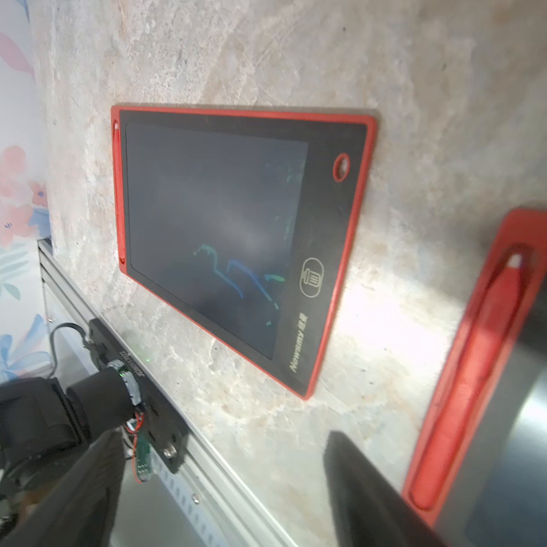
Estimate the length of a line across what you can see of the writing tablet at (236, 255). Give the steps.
Physical span ≈ 14.6 cm
Edges: (233, 349), (243, 111)
Span in the image = √((243 - 233)² + (349 - 111)²) = 238 px
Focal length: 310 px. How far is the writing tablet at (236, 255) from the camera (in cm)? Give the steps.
Depth = focal length · physical span / span in the image = 310 · 14.6 / 238 = 19.0 cm
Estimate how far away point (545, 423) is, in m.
0.106
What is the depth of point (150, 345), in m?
0.328
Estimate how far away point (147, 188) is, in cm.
26.1
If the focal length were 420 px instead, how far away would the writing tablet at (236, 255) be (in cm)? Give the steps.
Depth = focal length · physical span / span in the image = 420 · 14.6 / 238 = 25.8 cm
